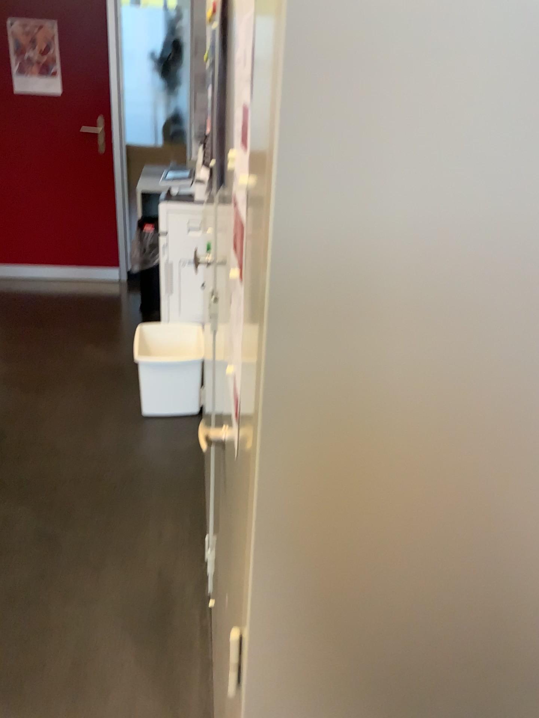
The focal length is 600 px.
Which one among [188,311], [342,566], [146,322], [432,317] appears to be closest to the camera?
[432,317]

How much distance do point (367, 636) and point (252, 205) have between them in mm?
420

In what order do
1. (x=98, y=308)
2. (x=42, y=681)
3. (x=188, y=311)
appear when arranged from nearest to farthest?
(x=42, y=681) → (x=188, y=311) → (x=98, y=308)

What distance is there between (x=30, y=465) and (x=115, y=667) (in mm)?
1010

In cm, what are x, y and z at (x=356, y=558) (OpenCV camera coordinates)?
(7, 18, 51)

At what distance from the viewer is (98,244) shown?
4.39 meters

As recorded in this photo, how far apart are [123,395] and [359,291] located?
261cm

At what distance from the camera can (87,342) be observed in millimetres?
3391

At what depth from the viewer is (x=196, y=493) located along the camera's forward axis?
7.37 feet

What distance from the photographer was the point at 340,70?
0.35 metres

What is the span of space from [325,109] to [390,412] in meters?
0.22

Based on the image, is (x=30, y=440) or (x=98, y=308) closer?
(x=30, y=440)

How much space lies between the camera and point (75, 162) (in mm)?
4133

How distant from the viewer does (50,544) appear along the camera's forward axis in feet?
6.54

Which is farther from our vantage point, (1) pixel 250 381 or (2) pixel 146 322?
(2) pixel 146 322

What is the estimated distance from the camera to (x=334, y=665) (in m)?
0.60

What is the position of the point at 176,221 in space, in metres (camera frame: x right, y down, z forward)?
(-0.50, -0.71, 3.27)

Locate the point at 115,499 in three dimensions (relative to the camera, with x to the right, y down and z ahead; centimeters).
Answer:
(-57, 55, 221)

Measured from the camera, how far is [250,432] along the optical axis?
54cm

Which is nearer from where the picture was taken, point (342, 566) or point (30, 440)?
point (342, 566)

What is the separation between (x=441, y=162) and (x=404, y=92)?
1.9 inches

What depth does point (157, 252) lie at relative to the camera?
384 centimetres

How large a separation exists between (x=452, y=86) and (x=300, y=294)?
0.51 feet
